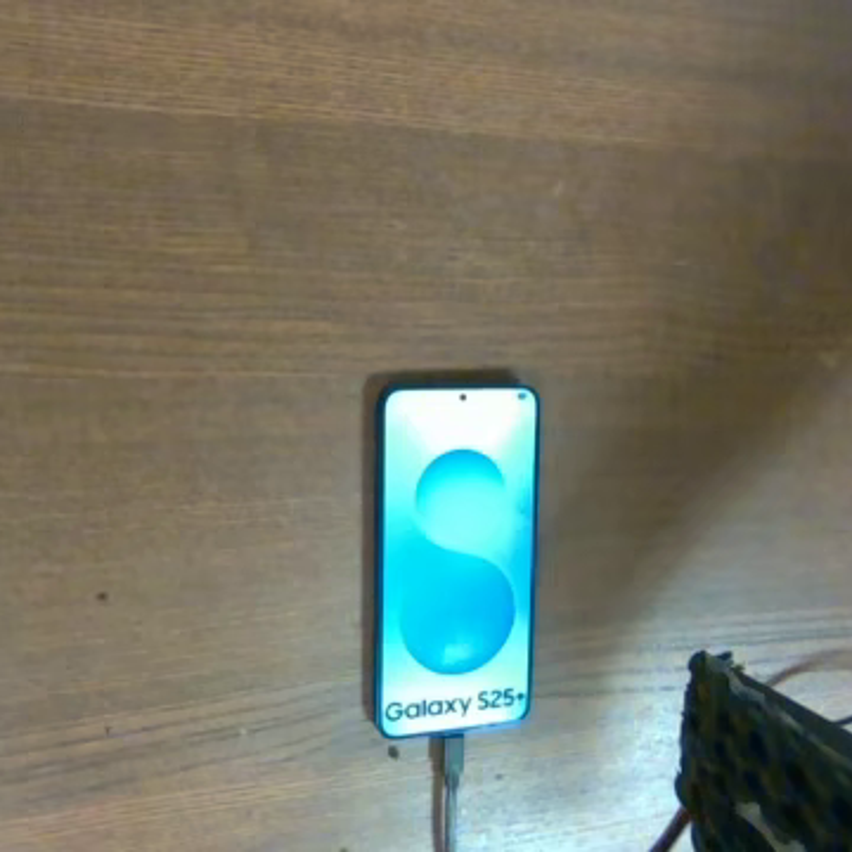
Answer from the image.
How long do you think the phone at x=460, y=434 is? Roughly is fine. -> around 16 cm
